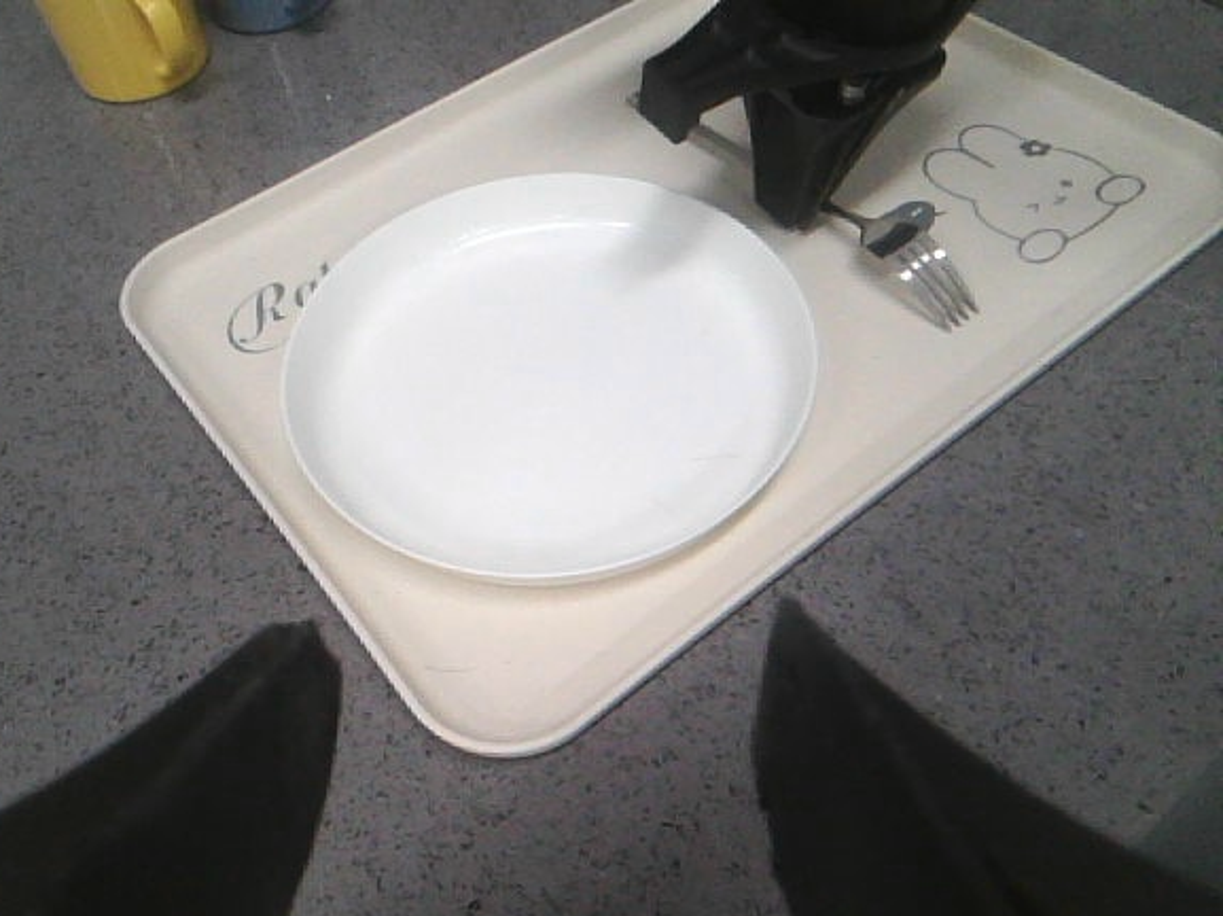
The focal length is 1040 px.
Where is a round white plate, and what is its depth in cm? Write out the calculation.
Pixel: (552, 372)
Endpoints: (285, 378), (814, 378)
Span in the image = 814 - 285 = 529 px
Physical span ≈ 18.3 cm
Depth = focal length × physical span / span in the image = 1040 × 18.3 / 529 = 36.0 cm
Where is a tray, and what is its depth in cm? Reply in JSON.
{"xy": [505, 668], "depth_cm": 31.2}
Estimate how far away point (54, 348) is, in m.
0.412
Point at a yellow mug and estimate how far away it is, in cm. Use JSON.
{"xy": [132, 51], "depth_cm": 48.7}
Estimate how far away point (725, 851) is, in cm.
27.6
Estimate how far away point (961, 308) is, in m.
0.379
